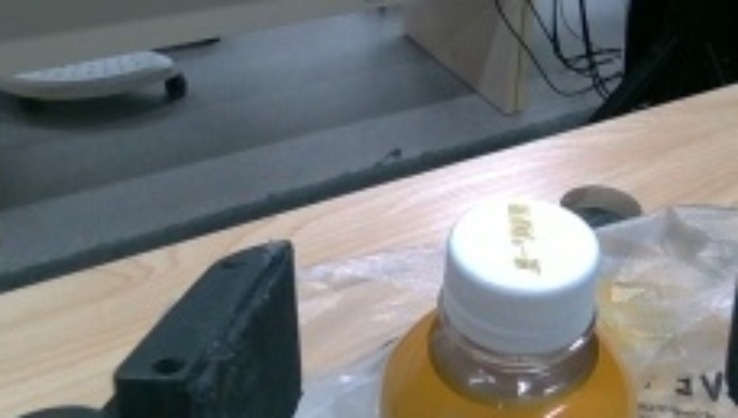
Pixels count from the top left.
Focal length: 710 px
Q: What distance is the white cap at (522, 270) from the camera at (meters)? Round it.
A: approximately 0.13 m
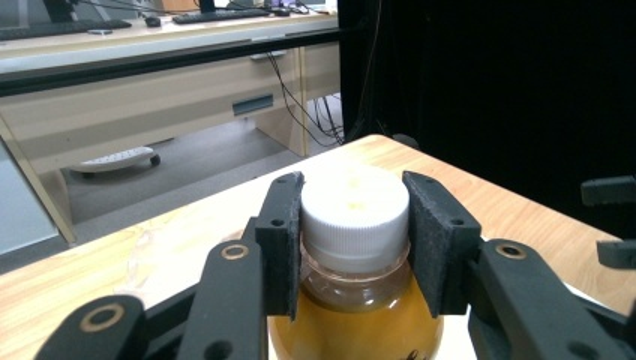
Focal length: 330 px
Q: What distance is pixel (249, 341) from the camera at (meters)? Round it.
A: approximately 0.05 m
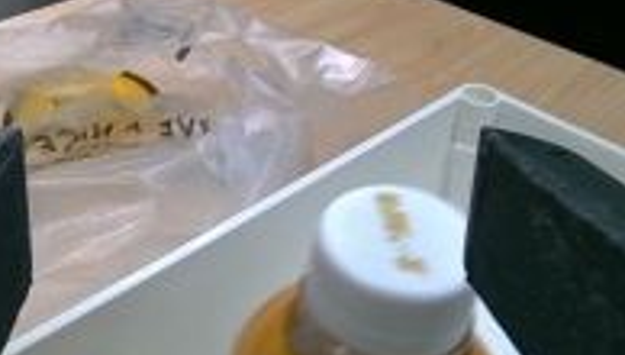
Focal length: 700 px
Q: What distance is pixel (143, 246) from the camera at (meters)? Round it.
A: approximately 0.24 m
